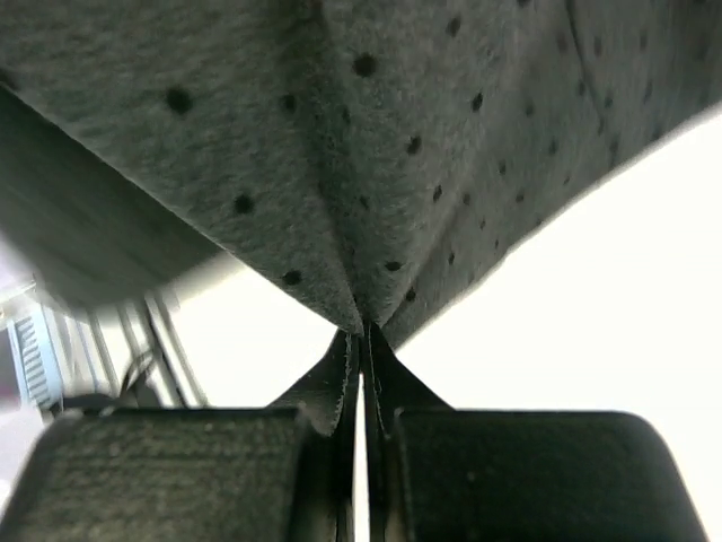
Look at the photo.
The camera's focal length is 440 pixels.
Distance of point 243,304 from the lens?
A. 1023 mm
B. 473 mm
B.

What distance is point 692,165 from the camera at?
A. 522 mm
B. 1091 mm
A.

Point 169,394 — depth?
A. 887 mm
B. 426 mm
B.

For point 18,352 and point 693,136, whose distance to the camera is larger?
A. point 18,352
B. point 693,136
B.

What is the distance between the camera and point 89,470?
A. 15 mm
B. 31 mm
B.

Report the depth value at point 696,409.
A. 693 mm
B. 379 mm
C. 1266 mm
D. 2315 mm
B.

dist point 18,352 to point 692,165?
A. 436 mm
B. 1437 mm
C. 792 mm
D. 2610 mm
C.

